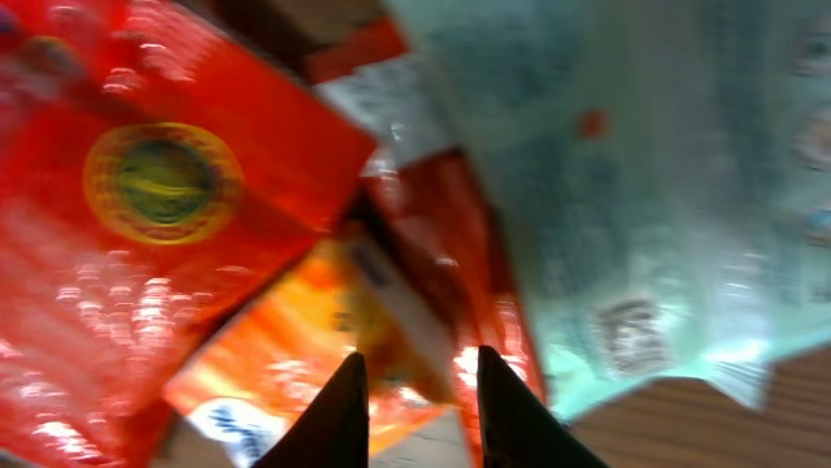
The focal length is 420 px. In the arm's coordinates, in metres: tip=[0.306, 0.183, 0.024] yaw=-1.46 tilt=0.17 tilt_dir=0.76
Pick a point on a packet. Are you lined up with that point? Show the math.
Packet: pixel (169, 195)
Spot straight below the gripper: (412, 379)
Offset right in the image ≈ -0.055 m
Offset up in the image ≈ 0.040 m
Image right, in the arm's axes = (cos(yaw), sin(yaw)) = (cos(-1.46), sin(-1.46)) = (0.111, -0.994)
Image up, in the arm's axes = (-sin(yaw), cos(yaw)) = (0.994, 0.111)
Move = offset right × image right + offset up × image up = -0.055 × (0.111, -0.994) + 0.040 × (0.994, 0.111) = (0.034, 0.059) m
Goal = tip + move = (0.306, 0.183) + (0.034, 0.059) = (0.340, 0.242) m
Length of the move = √(0.034² + 0.059²) = 0.068 m
Lined up (within 0.02 m)? 0.068 ≥ 0.02, so no
